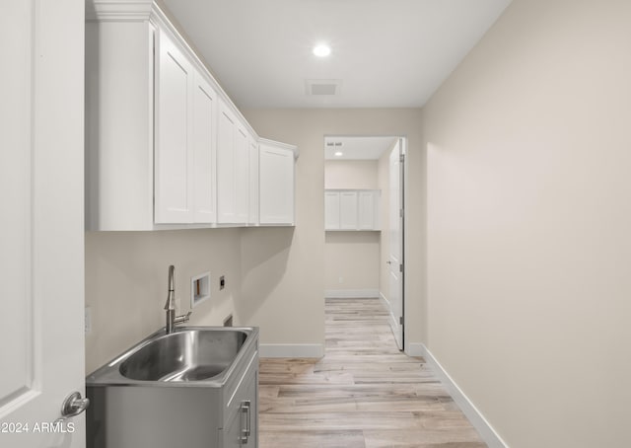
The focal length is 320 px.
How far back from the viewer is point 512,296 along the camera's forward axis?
71.9 inches

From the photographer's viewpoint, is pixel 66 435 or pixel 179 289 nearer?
pixel 66 435

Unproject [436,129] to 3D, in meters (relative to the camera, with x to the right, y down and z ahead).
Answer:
(1.12, -0.87, 3.00)

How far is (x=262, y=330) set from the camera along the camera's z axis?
11.3ft

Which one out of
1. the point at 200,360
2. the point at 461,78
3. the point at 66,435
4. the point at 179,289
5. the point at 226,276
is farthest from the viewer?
the point at 226,276

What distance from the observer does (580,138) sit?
1.36 metres

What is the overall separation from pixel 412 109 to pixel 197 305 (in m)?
2.83

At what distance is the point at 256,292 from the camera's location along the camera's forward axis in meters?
3.45

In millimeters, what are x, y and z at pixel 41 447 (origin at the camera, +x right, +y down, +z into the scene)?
(-701, 572, 830)

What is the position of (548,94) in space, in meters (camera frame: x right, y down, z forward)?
(1.11, -0.62, 1.54)

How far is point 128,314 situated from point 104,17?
122 cm

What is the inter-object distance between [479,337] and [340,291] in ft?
13.2

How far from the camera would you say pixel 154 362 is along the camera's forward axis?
5.37 feet

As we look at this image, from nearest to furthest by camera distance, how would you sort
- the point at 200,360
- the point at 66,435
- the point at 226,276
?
the point at 66,435
the point at 200,360
the point at 226,276

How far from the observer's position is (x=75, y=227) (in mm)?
949

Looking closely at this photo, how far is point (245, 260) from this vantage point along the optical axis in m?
3.45

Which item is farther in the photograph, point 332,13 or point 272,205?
point 272,205

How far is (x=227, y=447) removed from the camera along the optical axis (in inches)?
48.4

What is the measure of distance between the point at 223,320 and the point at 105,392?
1753mm

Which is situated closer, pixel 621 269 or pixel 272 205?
pixel 621 269

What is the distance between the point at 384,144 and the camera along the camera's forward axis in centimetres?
510

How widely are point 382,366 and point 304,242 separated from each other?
1463mm

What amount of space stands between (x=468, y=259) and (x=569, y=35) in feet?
4.70
